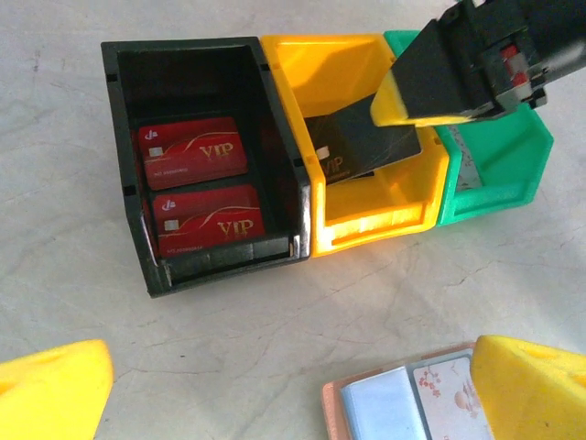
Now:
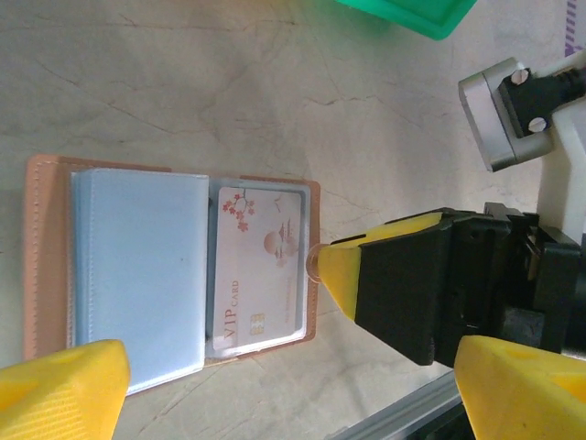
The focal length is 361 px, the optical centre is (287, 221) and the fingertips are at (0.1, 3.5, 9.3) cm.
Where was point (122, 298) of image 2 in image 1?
out of view
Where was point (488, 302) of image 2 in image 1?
out of view
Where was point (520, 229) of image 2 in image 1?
out of view
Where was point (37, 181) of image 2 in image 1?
[328, 400]
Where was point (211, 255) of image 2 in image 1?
[424, 419]
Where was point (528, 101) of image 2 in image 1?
out of view
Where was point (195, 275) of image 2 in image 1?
[419, 437]
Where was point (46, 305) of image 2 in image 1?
out of view
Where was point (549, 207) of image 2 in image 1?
out of view
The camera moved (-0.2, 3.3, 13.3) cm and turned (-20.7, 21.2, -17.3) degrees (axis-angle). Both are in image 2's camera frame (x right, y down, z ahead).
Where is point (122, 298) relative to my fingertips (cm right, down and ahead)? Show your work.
Match in image 1: out of view, so can't triangulate
Estimated depth ≈ 14.7 cm
Right of the camera = (x − centre x) × depth / focal length = (122 − 287) × 14.7 / 361 = -6.7 cm
Down from the camera = (y − centre y) × depth / focal length = (298 − 221) × 14.7 / 361 = 3.1 cm
From the fingertips = (right, down, depth) − fingertips = (-6.7, 3.1, 14.7) − (0.1, 3.5, 9.3) = (-6.8, -0.4, 5.4) cm
Is that point where the fingertips would close? no
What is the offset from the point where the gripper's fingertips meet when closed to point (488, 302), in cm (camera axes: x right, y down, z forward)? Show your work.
Match in image 1: out of view, so can't triangulate
Estimated depth ≈ 13.7 cm
Right of the camera = (x − centre x) × depth / focal length = (488 − 287) × 13.7 / 361 = 7.6 cm
Down from the camera = (y − centre y) × depth / focal length = (302 − 221) × 13.7 / 361 = 3.1 cm
From the fingertips = (right, down, depth) − fingertips = (7.6, 3.1, 13.7) − (0.1, 3.5, 9.3) = (7.5, -0.4, 4.4) cm
Is that point where the fingertips would close? no
